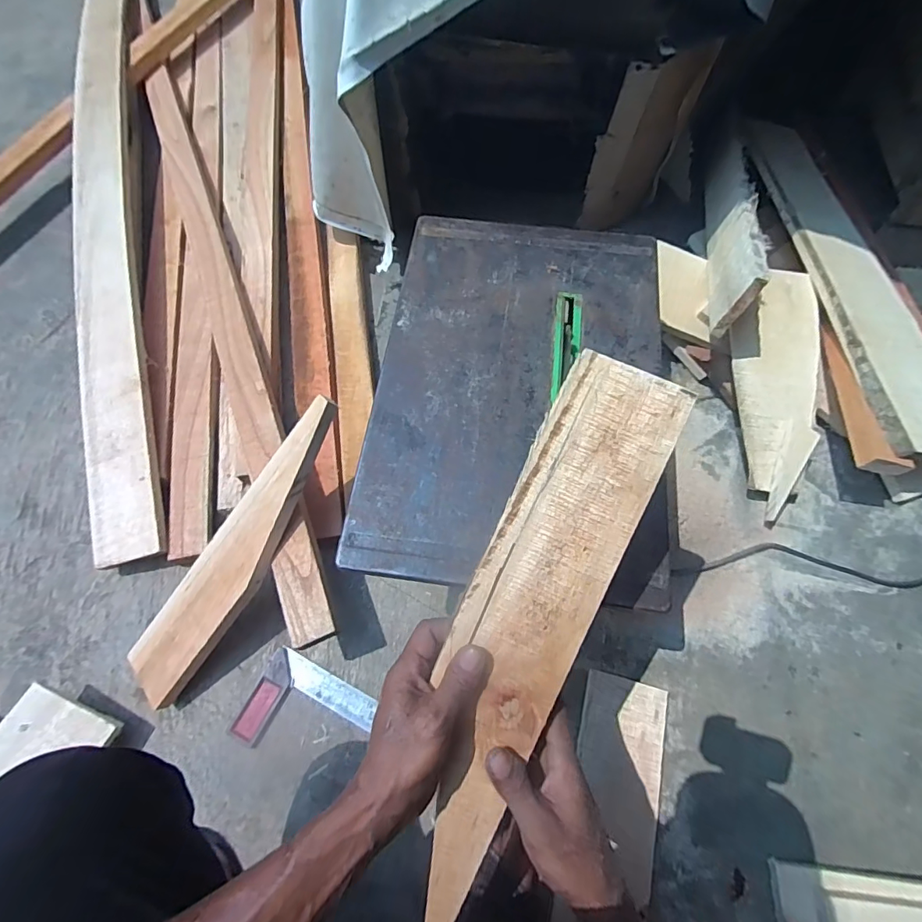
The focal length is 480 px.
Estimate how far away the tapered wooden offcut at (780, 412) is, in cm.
74.7
